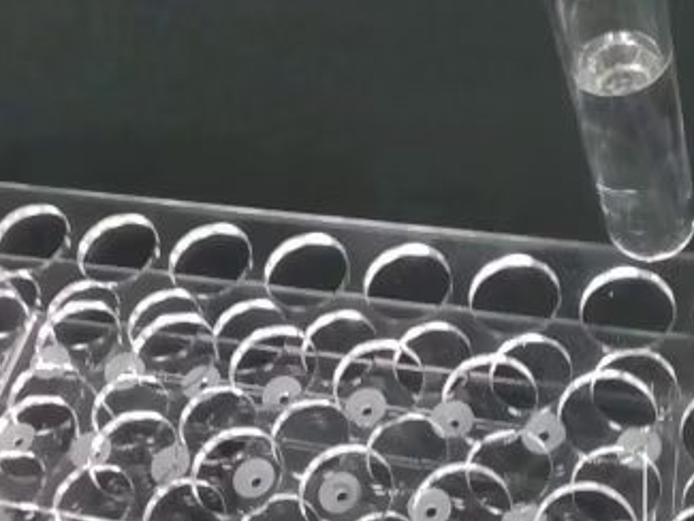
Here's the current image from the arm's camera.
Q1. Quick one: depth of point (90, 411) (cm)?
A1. 34.0 centimeters

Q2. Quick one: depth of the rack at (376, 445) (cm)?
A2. 32.6 centimeters

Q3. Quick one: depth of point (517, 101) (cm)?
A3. 39.4 centimeters

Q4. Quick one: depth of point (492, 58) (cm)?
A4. 40.6 centimeters

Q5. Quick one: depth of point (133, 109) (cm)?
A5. 42.6 centimeters

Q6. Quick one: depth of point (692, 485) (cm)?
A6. 30.7 centimeters

